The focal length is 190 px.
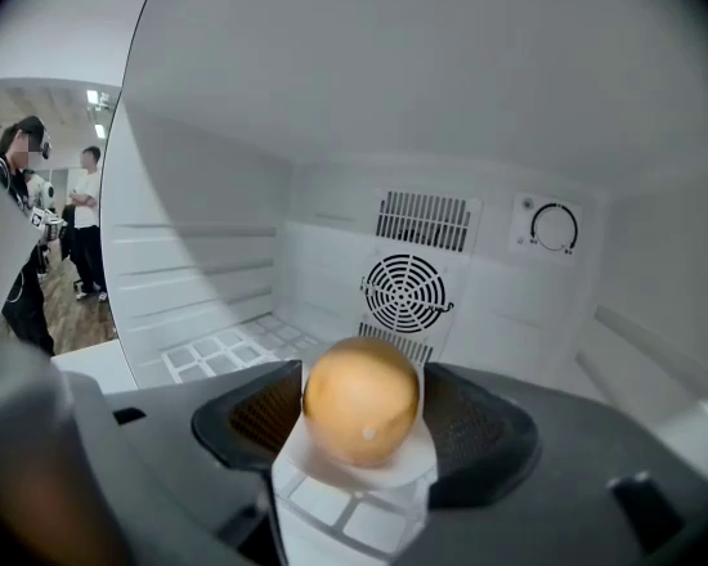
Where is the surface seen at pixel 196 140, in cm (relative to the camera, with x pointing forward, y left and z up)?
(12.2, 14.5, 12.8)

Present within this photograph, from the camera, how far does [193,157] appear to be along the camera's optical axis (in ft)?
0.42

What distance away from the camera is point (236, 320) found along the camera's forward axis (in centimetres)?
22.8

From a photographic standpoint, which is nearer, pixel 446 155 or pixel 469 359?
pixel 446 155

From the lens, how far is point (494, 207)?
0.15 metres

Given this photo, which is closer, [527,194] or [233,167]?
[527,194]

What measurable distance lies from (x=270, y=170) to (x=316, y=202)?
69 millimetres

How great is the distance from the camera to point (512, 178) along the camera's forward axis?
0.13m

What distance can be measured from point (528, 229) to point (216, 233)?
1.004 ft

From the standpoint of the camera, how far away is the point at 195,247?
160 millimetres

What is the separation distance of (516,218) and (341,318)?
21.6 cm

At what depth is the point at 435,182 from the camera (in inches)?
6.49

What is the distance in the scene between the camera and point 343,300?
0.23 metres

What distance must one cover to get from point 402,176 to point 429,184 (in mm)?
29

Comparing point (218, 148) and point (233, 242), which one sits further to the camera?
point (233, 242)

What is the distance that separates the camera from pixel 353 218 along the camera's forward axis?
21.0 centimetres

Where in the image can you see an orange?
(361, 396)

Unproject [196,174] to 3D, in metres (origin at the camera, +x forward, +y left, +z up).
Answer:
(0.137, 0.149, 0.100)
